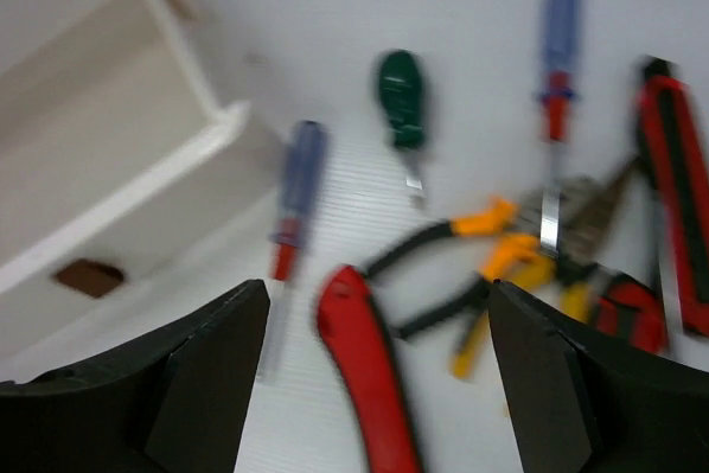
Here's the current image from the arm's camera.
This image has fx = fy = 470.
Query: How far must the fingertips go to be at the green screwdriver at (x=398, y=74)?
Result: 181 mm
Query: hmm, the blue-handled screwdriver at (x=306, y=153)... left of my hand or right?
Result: left
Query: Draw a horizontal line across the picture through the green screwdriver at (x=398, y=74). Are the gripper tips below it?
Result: yes
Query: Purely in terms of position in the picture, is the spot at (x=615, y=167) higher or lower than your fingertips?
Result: higher
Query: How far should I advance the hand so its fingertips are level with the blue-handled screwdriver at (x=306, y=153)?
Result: 150 mm
